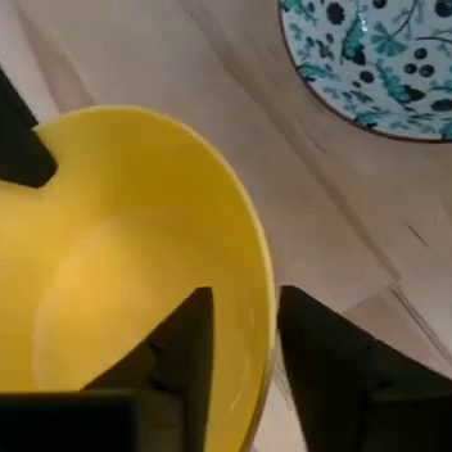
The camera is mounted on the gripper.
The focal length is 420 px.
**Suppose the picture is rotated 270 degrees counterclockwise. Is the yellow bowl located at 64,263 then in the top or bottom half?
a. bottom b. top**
b

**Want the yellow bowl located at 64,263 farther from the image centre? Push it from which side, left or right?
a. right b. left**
a

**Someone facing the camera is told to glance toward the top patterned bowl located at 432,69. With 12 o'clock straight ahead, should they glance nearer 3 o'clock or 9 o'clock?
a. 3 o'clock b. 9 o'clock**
b

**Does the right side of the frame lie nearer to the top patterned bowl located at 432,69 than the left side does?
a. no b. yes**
b

